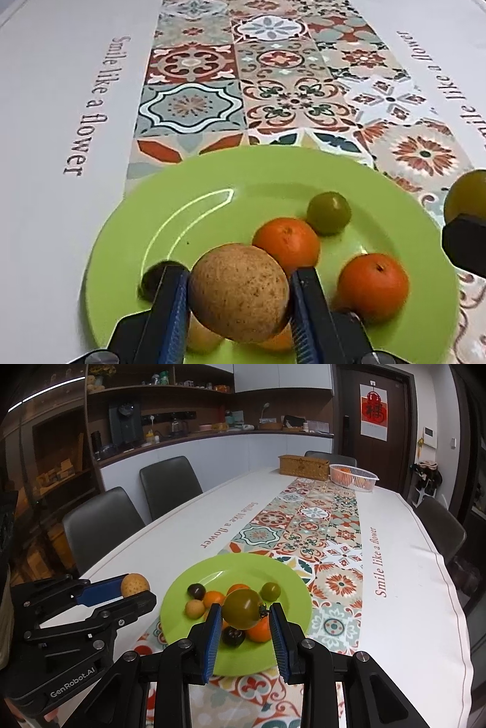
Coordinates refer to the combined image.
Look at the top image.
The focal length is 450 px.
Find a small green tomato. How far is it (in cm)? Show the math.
Position in the image: (329, 214)
Endpoints: (315, 196), (343, 231)
Size in the image = sqrt((343 - 315)**2 + (231 - 196)**2) = 45 px
Physical size ~ 2.9 cm
Depth = focal length * physical size / size in the image = 450 * 2.9 / 45 = 29.0 cm
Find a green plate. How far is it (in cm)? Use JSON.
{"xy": [186, 217], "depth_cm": 29.5}
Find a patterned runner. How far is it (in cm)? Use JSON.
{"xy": [274, 56], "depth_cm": 49.9}
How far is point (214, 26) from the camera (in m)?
0.575
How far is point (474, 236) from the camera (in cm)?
12.3
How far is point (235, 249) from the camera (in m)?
0.116
